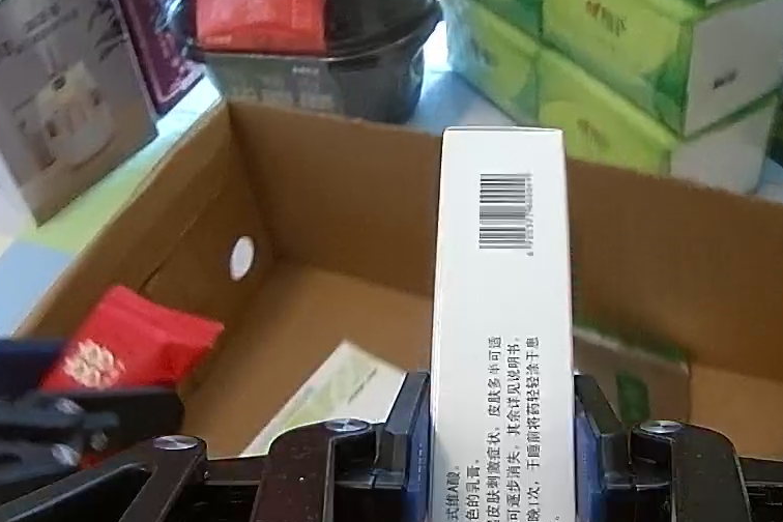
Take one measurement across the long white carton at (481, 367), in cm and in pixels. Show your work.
True size: about 2.3 cm
Opposite edges: (430, 367), (572, 367)
Size in pixels = 572 - 430 = 142 px
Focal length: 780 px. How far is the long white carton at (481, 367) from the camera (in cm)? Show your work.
Distance = focal length * true size / size in pixels = 780 * 2.3 / 142 = 12.6 cm
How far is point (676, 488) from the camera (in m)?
0.08
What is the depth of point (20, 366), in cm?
19.5
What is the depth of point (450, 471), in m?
0.11
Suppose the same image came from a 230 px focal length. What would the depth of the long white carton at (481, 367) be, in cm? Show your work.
Distance = focal length * true size / size in pixels = 230 * 2.3 / 142 = 3.7 cm
